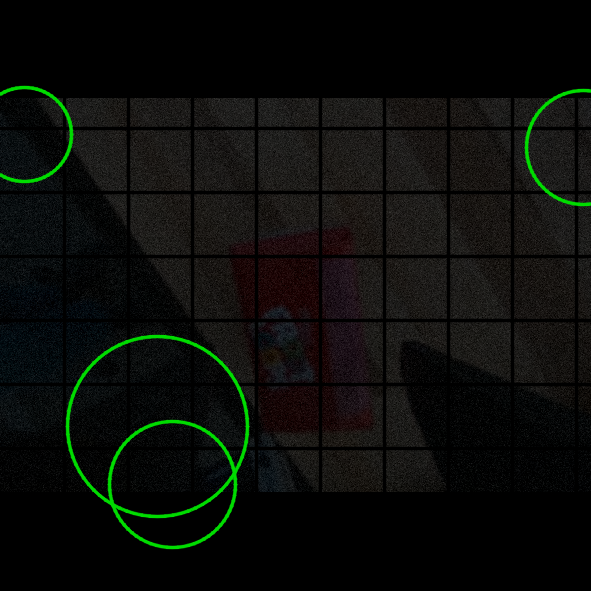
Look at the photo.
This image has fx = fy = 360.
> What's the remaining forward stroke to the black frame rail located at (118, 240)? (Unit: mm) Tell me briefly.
157 millimeters.
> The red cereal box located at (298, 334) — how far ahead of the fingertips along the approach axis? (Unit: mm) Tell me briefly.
11 millimeters forward.
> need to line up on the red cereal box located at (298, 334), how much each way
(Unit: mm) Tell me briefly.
You'd go 4 millimeters left and 2 millimeters up.
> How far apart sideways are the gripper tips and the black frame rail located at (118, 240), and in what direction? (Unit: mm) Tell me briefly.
126 millimeters left.
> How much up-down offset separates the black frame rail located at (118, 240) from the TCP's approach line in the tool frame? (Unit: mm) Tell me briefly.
Jog 3 millimeters up.
